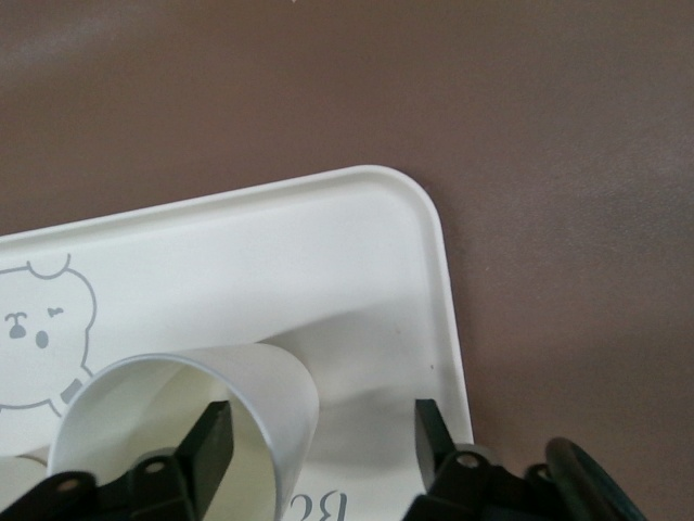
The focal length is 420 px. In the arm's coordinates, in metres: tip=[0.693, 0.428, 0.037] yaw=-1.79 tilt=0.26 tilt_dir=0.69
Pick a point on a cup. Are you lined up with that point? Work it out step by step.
Cup: pixel (138, 407)
Where the gripper would land: (321, 415)
Offset right in the image ~ -0.072 m
Offset up in the image ~ 0.003 m
Image right, in the arm's axes = (cos(yaw), sin(yaw)) = (cos(-1.79), sin(-1.79)) = (-0.217, -0.976)
Image up, in the arm's axes = (-sin(yaw), cos(yaw)) = (0.976, -0.217)
Move = offset right * image right + offset up * image up = -0.072 * (-0.217, -0.976) + 0.003 * (0.976, -0.217) = (0.019, 0.070) m
Target = tip + move = (0.693, 0.428) + (0.019, 0.070) = (0.712, 0.498) m
Length of the move = sqrt(0.019**2 + 0.070**2) = 0.073 m
Lined up (within 0.02 m)? 0.073 >= 0.02, so no
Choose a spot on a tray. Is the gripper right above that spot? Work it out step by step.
Tray: pixel (321, 266)
Where the gripper would land: (321, 415)
Offset right in the image ~ -0.009 m
Offset up in the image ~ 0.059 m
Image right, in the arm's axes = (cos(yaw), sin(yaw)) = (cos(-1.79), sin(-1.79)) = (-0.217, -0.976)
Image up, in the arm's axes = (-sin(yaw), cos(yaw)) = (0.976, -0.217)
Move = offset right * image right + offset up * image up = -0.009 * (-0.217, -0.976) + 0.059 * (0.976, -0.217) = (0.060, -0.004) m
Target = tip + move = (0.693, 0.428) + (0.060, -0.004) = (0.753, 0.424) m
Length of the move = sqrt(0.060**2 + (-0.004)**2) = 0.060 m
Lined up (within 0.02 m)? 0.060 >= 0.02, so no
